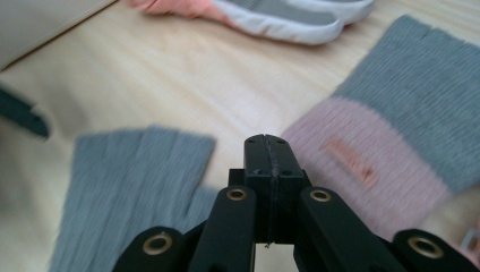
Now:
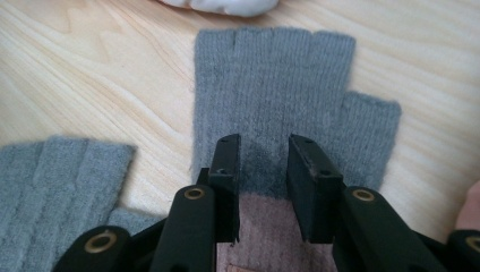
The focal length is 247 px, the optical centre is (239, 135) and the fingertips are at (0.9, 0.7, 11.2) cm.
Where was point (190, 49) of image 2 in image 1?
[261, 67]
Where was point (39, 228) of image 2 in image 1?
[140, 194]
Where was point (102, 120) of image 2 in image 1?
[188, 116]
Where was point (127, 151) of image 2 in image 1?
[210, 141]
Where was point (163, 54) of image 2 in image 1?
[239, 70]
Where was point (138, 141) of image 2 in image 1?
[218, 134]
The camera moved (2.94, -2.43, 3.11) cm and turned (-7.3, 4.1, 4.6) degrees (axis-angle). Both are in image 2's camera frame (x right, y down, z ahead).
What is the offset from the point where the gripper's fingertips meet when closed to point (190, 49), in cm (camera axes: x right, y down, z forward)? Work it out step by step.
Match in image 1: (261, 67)
Lens distortion: small
Without the rotation = (261, 67) rotated by (7.3, -4.1, -4.6) degrees = (237, 31)
Shift in x = 237 − 190 = 47 px
Pixels from centre = 237 − 239 = -2 px
Depth = (focal length × move right − pixels from centre × move ahead) ÷ shift = (247 × 2.94 − (-2) × 3.11) ÷ 47 = (726.18 − (-6.22)) ÷ 47 = 732.4 ÷ 47 = 15.6 cm
Right of the camera = (x − centre x) × depth ÷ focal length = (190 − 239) × 15.6 ÷ 247 = -3.1 cm
Down from the camera = (y − centre y) × depth ÷ focal length = (49 − 135) × 15.6 ÷ 247 = -5.4 cm
Offset = (right, down, depth) − fingertips = (-3.1, -5.4, 15.6) − (0.9, 0.7, 11.2) = (-4.0, -6.1, 4.4) cm
Between the fingers? no
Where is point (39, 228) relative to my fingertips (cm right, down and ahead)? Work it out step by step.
Match in image 1: (140, 194)
Lens distortion: small
Without the rotation = (140, 194) rotated by (7.3, -4.1, -4.6) degrees = (125, 171)
Shift in x = 125 − 39 = 86 px
Pixels from centre = 125 − 239 = -114 px
Depth = (focal length × move right − pixels from centre × move ahead) ÷ shift = (247 × 2.94 − (-114) × 3.11) ÷ 86 = (726.18 − (-354.54)) ÷ 86 = 1080.72 ÷ 86 = 12.6 cm
Right of the camera = (x − centre x) × depth ÷ focal length = (39 − 239) × 12.6 ÷ 247 = -10.2 cm
Down from the camera = (y − centre y) × depth ÷ focal length = (228 − 135) × 12.6 ÷ 247 = 4.7 cm
Offset = (right, down, depth) − fingertips = (-10.2, 4.7, 12.6) − (0.9, 0.7, 11.2) = (-11.1, 4.0, 1.4) cm
Between the fingers? no
